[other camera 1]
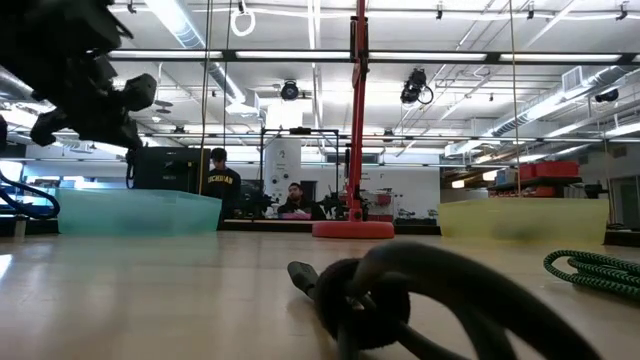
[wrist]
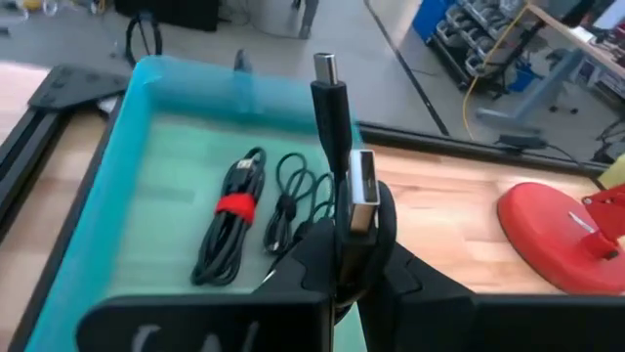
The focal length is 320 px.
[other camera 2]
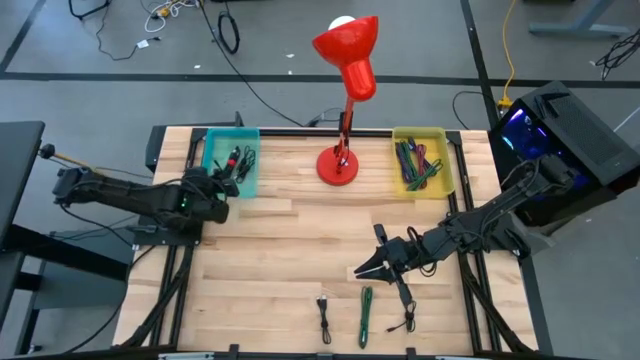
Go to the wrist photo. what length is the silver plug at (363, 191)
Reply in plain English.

The longest side of the silver plug at (363, 191) is approximately 2 cm.

